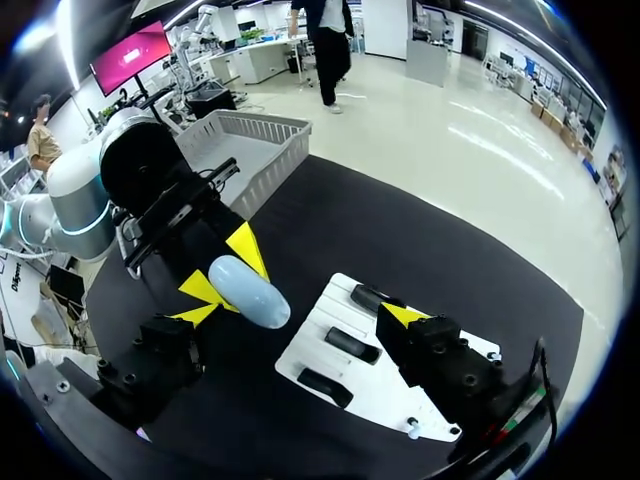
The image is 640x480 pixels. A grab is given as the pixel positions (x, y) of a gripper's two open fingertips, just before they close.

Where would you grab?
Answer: [[342, 360], [360, 331]]

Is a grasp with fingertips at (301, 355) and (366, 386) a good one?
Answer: No

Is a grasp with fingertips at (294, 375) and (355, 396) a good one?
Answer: Yes

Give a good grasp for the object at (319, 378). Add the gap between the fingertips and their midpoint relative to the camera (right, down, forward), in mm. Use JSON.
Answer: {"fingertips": [[316, 398], [335, 370]], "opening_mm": 44, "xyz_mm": [21, 180, 204]}

